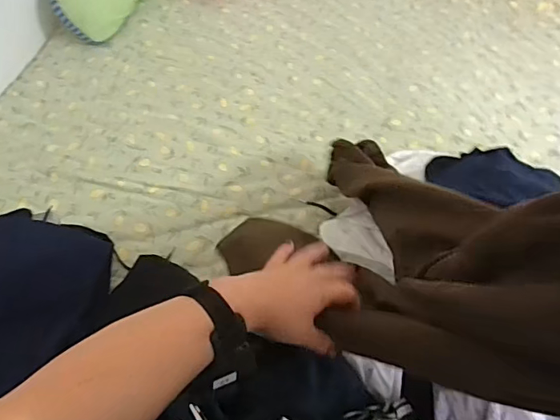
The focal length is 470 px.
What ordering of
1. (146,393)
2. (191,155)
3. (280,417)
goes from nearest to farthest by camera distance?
(146,393), (280,417), (191,155)

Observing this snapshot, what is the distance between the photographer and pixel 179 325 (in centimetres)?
36.6

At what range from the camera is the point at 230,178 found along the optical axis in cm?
96.0

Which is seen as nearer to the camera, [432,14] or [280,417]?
[280,417]

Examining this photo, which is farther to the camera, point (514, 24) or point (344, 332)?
point (514, 24)

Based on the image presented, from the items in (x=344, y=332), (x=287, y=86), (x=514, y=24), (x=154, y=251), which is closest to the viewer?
(x=344, y=332)

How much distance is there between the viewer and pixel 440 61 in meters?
1.205

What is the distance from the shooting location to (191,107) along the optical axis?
1.046 m

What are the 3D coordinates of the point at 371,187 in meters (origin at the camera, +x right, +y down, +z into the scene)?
(0.126, -0.033, 0.679)

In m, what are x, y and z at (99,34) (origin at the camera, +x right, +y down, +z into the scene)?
(-0.460, -0.448, 1.113)

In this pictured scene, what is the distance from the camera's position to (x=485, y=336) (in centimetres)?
35.9

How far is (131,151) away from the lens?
3.177 feet

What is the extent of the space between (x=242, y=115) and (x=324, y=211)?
0.292 m

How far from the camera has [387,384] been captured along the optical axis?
71.5 centimetres

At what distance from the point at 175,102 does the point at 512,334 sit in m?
0.880

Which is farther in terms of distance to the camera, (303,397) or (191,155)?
(191,155)

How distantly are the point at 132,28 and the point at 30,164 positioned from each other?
0.468 m

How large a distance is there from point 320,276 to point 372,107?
71.8 cm

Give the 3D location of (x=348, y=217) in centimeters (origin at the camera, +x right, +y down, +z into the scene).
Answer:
(11.8, 1.1, 85.3)

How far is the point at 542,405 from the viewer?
344 mm

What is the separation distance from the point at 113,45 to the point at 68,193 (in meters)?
0.444

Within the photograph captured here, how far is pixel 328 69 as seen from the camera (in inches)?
46.20

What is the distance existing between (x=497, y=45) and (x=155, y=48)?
35.33 inches
